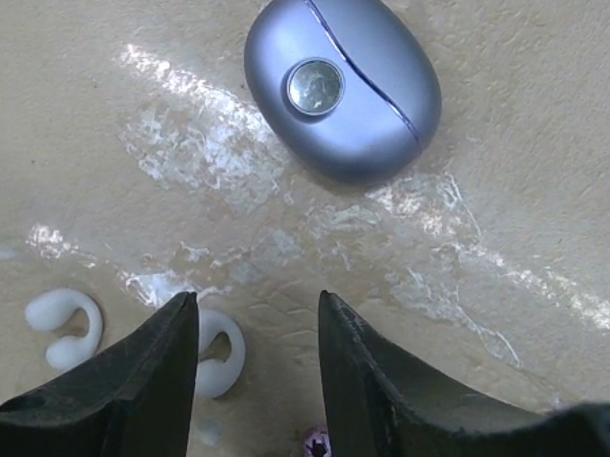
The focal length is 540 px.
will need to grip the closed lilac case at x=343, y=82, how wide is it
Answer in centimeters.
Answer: ~6.1cm.
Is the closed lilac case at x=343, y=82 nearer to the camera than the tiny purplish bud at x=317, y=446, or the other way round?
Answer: The closed lilac case.
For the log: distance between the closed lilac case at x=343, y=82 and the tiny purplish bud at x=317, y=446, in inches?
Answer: ~4.4in.
